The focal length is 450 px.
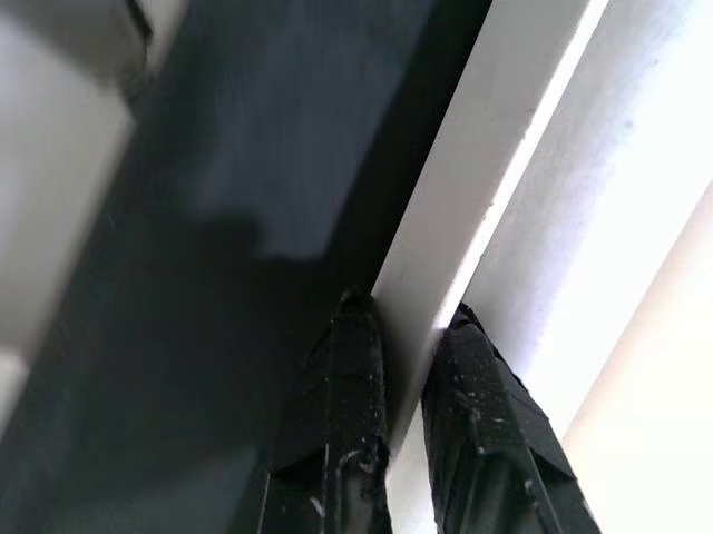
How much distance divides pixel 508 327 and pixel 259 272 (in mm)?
63

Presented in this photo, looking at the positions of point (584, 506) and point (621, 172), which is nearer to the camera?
point (584, 506)

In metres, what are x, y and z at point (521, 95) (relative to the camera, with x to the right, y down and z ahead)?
(0.027, -0.027, 0.073)

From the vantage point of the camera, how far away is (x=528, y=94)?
0.072 metres

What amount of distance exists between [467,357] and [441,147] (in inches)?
1.72

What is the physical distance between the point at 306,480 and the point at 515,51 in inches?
3.01

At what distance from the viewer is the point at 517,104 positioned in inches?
2.89

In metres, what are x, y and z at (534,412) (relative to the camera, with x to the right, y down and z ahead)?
(0.027, 0.023, 0.068)

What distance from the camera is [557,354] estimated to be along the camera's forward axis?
104 mm

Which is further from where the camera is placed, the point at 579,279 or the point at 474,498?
the point at 579,279

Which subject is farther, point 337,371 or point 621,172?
point 621,172

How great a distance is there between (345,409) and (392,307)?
0.027 meters

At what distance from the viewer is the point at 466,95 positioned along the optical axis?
9.0cm

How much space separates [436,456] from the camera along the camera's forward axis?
0.072 metres

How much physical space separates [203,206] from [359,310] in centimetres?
5.4

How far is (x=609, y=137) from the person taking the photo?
0.094 m

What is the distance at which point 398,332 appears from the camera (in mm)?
82

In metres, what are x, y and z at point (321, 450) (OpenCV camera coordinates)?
(-0.005, 0.025, 0.060)

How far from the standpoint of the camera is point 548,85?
0.068 meters

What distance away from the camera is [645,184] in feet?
0.321
